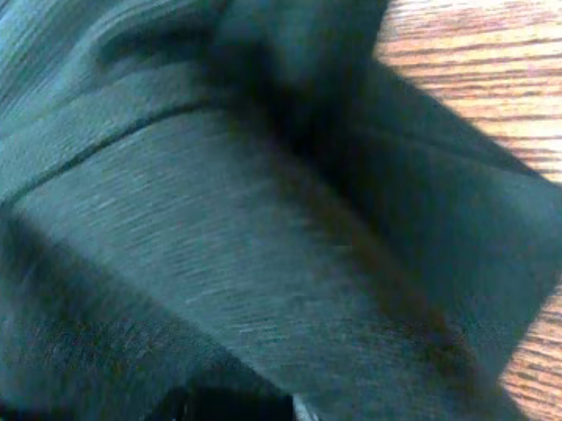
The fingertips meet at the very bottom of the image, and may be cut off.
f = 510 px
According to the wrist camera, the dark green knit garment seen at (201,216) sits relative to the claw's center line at 3.3 cm up.
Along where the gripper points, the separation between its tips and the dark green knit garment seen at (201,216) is 1.5 cm.
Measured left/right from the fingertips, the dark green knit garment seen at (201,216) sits 0.9 cm left.
